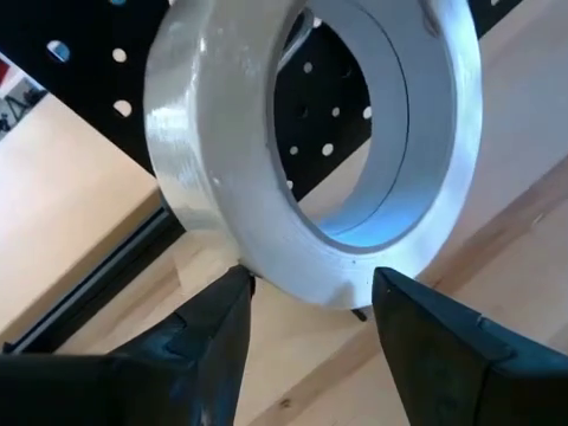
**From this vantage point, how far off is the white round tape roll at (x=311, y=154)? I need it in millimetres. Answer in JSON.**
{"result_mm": 179}

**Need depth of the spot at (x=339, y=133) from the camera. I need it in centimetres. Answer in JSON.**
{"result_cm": 17.8}

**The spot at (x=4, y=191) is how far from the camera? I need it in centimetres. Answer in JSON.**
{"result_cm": 60.6}

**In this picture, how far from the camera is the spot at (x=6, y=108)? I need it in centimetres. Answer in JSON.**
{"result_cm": 332.4}

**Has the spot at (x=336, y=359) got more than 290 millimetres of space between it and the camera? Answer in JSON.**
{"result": false}

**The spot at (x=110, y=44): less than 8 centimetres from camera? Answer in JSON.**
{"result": false}

